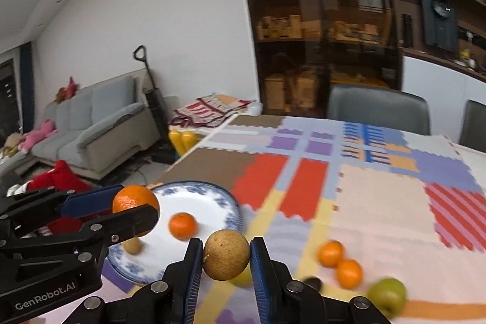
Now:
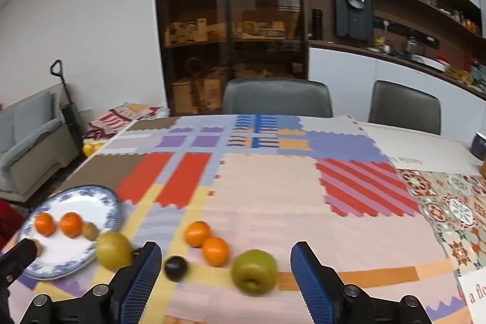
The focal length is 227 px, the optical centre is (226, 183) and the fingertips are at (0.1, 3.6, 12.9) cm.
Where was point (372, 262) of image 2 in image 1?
[466, 296]
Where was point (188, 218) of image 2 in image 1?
[316, 233]
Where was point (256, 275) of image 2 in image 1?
[392, 303]
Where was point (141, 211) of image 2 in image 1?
[263, 220]
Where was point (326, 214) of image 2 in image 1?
[435, 243]
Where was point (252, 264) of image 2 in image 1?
[390, 291]
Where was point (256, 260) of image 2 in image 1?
[393, 288]
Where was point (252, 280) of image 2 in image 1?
[386, 307]
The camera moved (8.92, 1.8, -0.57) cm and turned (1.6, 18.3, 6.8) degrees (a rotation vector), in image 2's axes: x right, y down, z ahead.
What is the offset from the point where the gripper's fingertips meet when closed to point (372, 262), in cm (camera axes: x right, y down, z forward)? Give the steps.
Same point in image 1: (466, 296)
Lens distortion: too large to triangulate
Estimated depth ≈ 23.0 cm
Right of the camera ≈ 18.5 cm
Down from the camera ≈ 9.9 cm
From the fingertips = (right, down, depth) - fingertips = (18.5, 9.9, 23.0) - (0.1, 3.6, 12.9) = (18.4, 6.3, 10.1) cm
Between the fingers? no
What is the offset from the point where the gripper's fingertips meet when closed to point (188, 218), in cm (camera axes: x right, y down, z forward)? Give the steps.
Same point in image 1: (316, 233)
Lens distortion: too large to triangulate
Estimated depth ≈ 32.2 cm
Right of the camera = (x - centre x) · depth / focal length = (188 - 226) · 32.2 / 227 = -5.4 cm
Down from the camera = (y - centre y) · depth / focal length = (218 - 183) · 32.2 / 227 = 5.0 cm
From the fingertips = (right, down, depth) - fingertips = (-5.4, 5.0, 32.2) - (0.1, 3.6, 12.9) = (-5.5, 1.4, 19.3) cm
Between the fingers? no
